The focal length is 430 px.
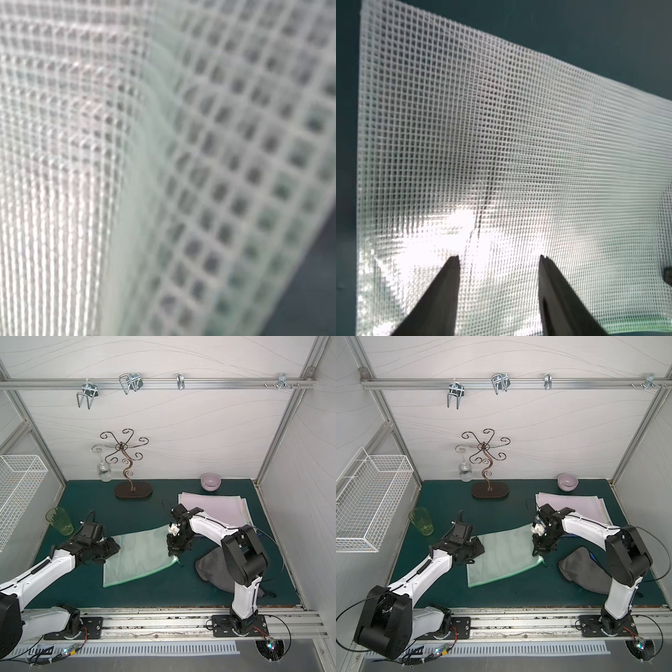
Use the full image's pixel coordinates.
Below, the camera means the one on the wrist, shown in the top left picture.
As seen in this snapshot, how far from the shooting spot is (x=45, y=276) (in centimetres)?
12.5

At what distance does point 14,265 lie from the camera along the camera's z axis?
0.126m

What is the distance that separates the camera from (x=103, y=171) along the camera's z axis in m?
0.094

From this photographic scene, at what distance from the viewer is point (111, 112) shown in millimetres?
83

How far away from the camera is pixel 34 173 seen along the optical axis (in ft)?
0.326

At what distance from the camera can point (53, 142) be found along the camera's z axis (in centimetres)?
9.1

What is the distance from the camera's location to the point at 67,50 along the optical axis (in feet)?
0.246

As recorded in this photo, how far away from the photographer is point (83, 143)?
3.56 inches

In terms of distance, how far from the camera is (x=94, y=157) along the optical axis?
9.3 cm
